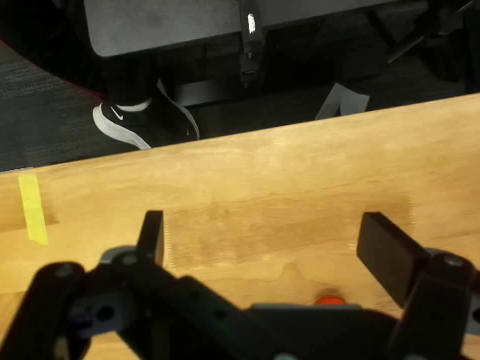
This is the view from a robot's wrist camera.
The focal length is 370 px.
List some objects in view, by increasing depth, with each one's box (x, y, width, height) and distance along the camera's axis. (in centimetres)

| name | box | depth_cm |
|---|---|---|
| yellow tape strip | [18, 174, 30, 71] | 45.6 |
| black sneaker | [93, 86, 107, 64] | 104.0 |
| gray paper piece | [314, 83, 56, 37] | 112.0 |

